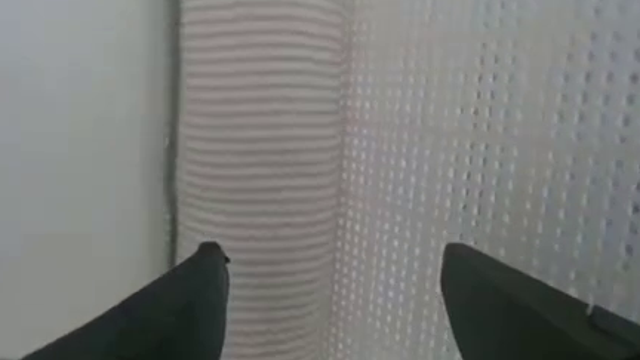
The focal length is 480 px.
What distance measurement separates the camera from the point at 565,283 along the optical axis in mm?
106

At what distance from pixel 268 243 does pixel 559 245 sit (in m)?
0.070

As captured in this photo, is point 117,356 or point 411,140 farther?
point 411,140

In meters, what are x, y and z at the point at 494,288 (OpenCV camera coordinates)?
(0.031, 0.019, 0.087)

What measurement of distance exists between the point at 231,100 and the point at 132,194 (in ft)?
0.145

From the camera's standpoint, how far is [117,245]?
14.0cm

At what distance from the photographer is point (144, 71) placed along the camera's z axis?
0.139m

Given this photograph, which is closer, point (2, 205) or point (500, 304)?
point (500, 304)

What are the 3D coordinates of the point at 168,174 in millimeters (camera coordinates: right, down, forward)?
(-48, -2, 146)

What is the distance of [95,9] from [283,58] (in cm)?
5.5

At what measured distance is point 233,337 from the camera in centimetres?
13.3

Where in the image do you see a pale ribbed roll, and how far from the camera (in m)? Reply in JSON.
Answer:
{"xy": [261, 147], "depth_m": 0.128}

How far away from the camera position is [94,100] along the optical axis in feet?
0.430

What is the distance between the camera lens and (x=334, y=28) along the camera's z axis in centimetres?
13.6

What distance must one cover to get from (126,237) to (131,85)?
46 mm

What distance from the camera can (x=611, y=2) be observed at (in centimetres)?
9.7

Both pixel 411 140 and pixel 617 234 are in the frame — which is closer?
pixel 617 234

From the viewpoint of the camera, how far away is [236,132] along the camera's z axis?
12.7cm
